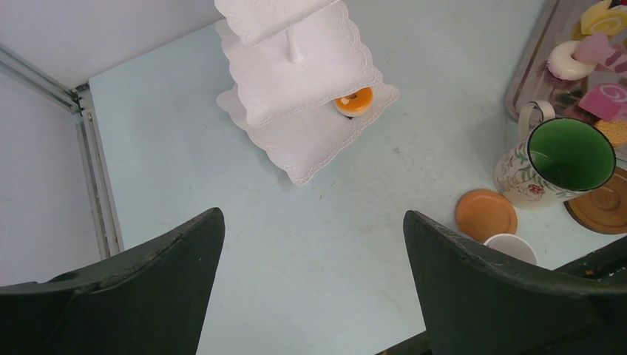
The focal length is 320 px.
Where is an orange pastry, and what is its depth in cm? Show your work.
Location: (353, 103)
Endpoints: (339, 111), (373, 97)
Apparent size = sqrt((373 - 339)^2 + (111 - 97)^2) = 37 px
Physical size: about 6.1 cm
Depth = focal length * physical size / apparent size = 320 * 6.1 / 37 = 52.8 cm
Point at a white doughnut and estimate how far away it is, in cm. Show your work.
Location: (568, 69)
Endpoints: (557, 46), (581, 78)
Apparent size = sqrt((581 - 557)^2 + (78 - 46)^2) = 40 px
Physical size: about 6.8 cm
Depth = focal length * physical size / apparent size = 320 * 6.8 / 40 = 54.4 cm
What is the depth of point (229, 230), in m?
0.536
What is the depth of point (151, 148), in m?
0.602
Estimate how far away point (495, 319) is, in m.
0.076
